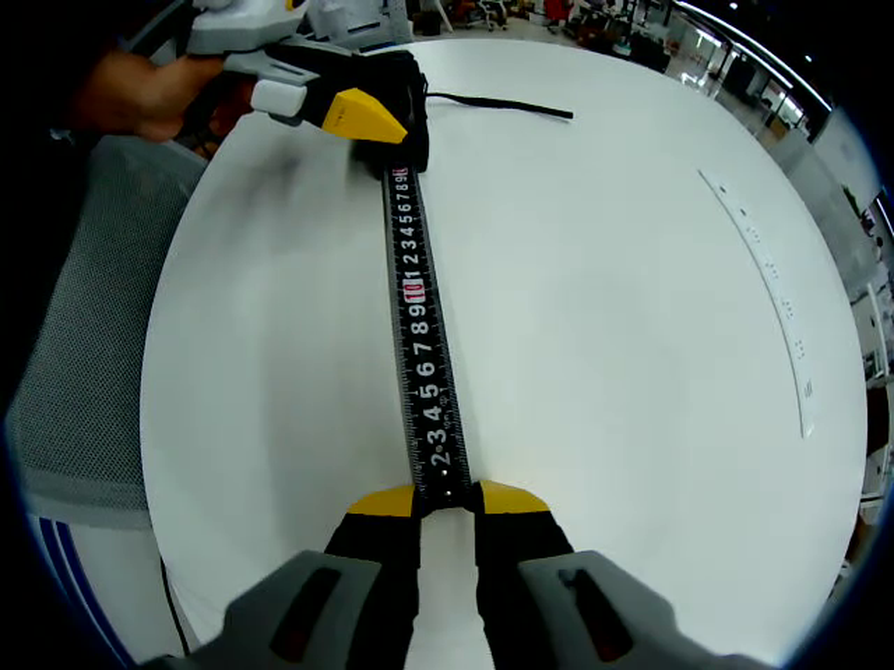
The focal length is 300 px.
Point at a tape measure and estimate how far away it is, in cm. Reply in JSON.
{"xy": [433, 426], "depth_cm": 11.3}
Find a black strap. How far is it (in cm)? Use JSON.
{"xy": [495, 103], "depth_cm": 20.9}
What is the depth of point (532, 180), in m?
0.178
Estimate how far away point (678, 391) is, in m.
0.132
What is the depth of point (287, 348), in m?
0.149
